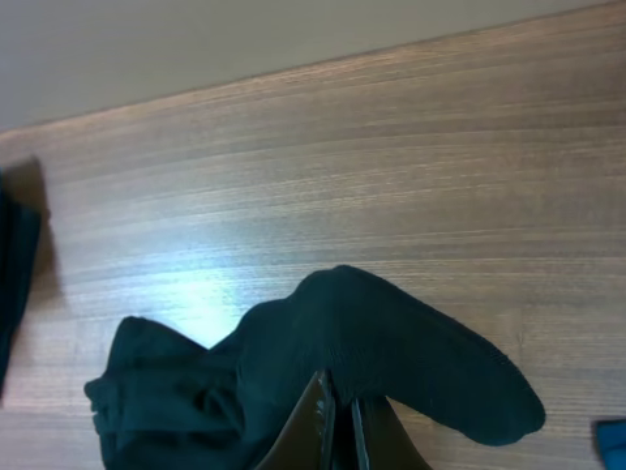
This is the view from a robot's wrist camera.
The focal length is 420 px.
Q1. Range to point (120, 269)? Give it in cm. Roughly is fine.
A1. 52 centimeters.

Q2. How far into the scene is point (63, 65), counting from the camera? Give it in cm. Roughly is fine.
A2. 50 centimeters.

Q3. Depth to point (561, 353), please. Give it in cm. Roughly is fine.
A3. 33 centimeters.

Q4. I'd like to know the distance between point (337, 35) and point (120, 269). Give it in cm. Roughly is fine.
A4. 36 centimeters.

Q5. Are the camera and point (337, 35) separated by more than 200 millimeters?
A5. Yep.

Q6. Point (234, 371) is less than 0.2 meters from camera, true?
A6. Nope.

